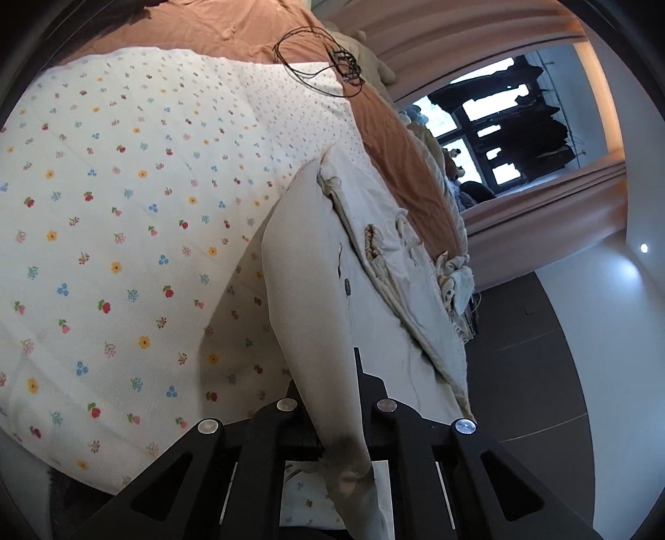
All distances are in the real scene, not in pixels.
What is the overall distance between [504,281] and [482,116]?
1.638 m

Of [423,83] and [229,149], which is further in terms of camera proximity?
[423,83]

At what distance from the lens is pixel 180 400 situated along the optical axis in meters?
0.112

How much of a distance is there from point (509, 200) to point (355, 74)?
4.611 ft

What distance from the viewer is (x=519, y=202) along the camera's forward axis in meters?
1.370

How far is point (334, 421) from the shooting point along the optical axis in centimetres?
7.4

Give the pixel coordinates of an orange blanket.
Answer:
[233, 29]

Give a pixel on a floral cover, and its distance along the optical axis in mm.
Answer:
(124, 229), 110 mm

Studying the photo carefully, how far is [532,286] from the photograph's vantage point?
5.650ft

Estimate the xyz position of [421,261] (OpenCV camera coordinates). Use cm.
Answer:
(26.3, -8.3, 73.3)

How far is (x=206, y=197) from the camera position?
173 mm

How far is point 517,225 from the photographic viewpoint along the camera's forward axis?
1491 mm

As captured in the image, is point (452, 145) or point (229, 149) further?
point (452, 145)

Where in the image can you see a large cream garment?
(315,266)

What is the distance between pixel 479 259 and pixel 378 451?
2074 mm

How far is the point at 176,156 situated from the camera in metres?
0.155

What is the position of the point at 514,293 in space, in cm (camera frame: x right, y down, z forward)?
(156.0, 4.2, 181.0)

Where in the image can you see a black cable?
(315, 54)

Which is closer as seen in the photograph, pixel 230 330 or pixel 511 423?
pixel 230 330

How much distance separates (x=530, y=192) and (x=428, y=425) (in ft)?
6.443

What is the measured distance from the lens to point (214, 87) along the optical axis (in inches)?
8.51
